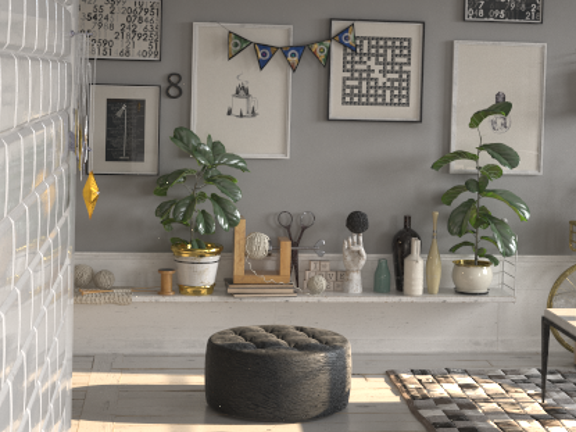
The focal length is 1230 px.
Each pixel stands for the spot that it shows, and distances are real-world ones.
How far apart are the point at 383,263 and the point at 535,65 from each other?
4.97 feet

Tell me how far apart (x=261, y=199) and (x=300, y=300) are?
2.17 ft

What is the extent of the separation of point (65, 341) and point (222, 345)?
3.07 meters

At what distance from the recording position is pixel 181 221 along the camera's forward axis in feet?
23.2

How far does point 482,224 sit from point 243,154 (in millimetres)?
1464

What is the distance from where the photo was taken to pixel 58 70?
8.42 feet

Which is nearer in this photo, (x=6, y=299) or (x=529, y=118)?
(x=6, y=299)

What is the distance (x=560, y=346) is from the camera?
299 inches

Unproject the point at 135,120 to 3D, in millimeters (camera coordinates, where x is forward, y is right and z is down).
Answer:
(7166, -886, -560)

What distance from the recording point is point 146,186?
285 inches

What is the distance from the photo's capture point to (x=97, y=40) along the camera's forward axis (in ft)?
23.3

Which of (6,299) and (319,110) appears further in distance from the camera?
(319,110)

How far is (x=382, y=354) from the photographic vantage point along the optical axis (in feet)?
24.3

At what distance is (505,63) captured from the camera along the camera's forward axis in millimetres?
7352

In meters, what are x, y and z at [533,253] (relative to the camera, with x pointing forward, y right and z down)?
(7.53, 1.51, 0.23)

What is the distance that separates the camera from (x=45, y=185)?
236cm

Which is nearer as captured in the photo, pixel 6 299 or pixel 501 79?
pixel 6 299

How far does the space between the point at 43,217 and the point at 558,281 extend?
18.0 ft

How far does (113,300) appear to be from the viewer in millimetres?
6982

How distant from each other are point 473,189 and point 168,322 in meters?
1.96

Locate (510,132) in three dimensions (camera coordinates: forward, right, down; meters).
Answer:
(7.40, 1.35, -0.51)
